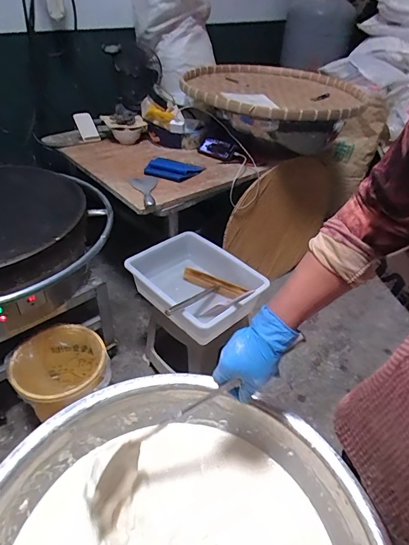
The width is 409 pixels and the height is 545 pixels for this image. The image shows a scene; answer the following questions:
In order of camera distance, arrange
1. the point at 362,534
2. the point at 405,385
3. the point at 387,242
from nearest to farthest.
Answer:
the point at 387,242 < the point at 362,534 < the point at 405,385

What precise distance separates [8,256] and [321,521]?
81.5 centimetres

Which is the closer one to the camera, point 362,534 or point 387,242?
point 387,242

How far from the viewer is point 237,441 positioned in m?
0.684

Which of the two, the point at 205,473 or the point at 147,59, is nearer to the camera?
the point at 205,473

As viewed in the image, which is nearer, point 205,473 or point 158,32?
point 205,473

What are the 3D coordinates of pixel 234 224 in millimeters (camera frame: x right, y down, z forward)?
(110, -179, 1396)

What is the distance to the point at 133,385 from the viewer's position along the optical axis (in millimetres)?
659

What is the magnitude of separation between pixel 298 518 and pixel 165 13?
5.245ft

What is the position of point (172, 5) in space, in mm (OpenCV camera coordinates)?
(-119, -978, 1373)

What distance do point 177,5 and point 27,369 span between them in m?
1.371

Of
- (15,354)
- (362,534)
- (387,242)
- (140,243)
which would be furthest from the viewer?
(140,243)

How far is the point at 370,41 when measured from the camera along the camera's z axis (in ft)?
6.291

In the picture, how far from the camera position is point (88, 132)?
1.482 meters

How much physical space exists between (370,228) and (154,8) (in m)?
1.371

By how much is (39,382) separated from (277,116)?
1141mm

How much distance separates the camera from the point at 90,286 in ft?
3.727

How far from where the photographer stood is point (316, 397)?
1281 millimetres

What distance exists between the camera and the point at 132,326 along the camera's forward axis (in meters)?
1.478

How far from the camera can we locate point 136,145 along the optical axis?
57.81 inches

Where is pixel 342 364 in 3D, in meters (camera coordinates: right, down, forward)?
(0.504, 0.339, 1.375)

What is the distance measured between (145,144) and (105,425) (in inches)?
44.79

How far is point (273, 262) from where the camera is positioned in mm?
1688
